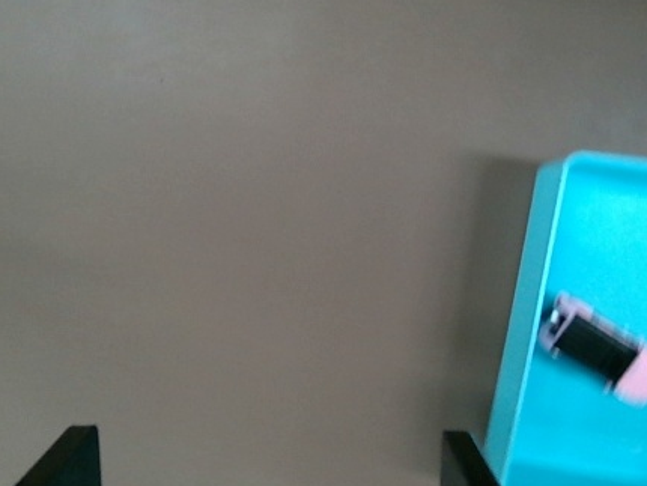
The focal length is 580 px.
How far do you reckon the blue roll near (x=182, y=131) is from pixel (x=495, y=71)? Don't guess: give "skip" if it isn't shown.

skip

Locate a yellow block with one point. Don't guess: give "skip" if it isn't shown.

skip

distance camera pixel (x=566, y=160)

I'd estimate 0.466 m.

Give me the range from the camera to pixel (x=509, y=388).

It's 0.537 m away.

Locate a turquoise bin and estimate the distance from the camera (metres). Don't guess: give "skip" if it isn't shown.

(x=518, y=364), 0.520 m

